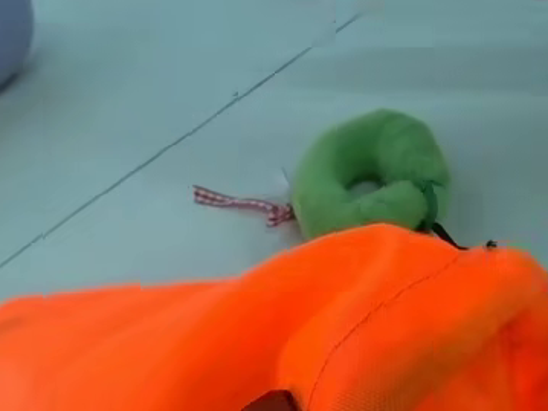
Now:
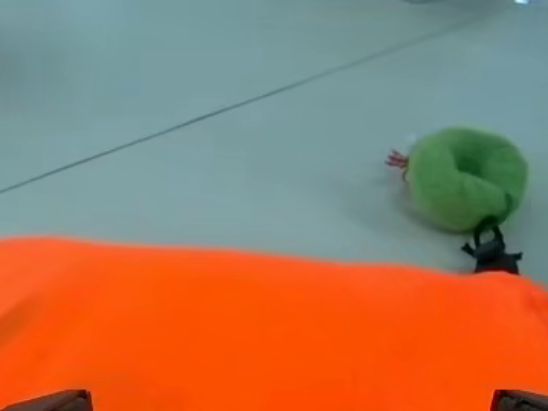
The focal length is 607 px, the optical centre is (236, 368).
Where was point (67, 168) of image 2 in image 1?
[112, 190]
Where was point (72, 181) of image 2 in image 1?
[115, 204]
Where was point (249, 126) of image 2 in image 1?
[307, 85]
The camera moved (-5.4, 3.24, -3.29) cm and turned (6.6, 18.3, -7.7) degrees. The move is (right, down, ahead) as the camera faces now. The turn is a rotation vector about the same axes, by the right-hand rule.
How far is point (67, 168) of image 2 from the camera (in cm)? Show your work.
Same point in image 1: (112, 190)
Lens distortion: small
Without the rotation = (112, 190) rotated by (-6.6, -18.3, 7.7) degrees = (-80, 218)
Disparity in x = -80 - 67 = -147 px
Pixels from centre = -80 - 236 = -316 px
Depth = (focal length * move right - pixels from centre * move ahead) / disparity = (607 * (-5.4) - (-316) * (-3.29)) / (-147) = (-3277.8 - 1039.64) / (-147) = -4317.44 / (-147) = 29.4 cm
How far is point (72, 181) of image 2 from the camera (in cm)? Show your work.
Same point in image 1: (115, 204)
Lens distortion: small
Without the rotation = (115, 204) rotated by (-6.6, -18.3, 7.7) degrees = (-79, 233)
Disparity in x = -79 - 72 = -151 px
Pixels from centre = -79 - 236 = -315 px
Depth = (focal length * move right - pixels from centre * move ahead) / disparity = (607 * (-5.4) - (-315) * (-3.29)) / (-151) = (-3277.8 - 1036.35) / (-151) = -4314.15 / (-151) = 28.6 cm
